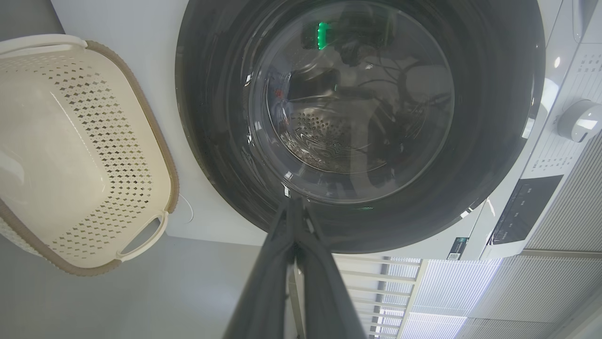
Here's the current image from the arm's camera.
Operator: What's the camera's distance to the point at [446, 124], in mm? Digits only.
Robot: 316
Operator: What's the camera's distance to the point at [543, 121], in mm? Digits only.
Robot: 267
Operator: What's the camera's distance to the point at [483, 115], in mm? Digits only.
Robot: 285
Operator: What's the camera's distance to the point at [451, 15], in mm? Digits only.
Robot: 254
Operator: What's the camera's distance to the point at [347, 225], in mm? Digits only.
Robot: 396
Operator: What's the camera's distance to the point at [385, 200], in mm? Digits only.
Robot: 381
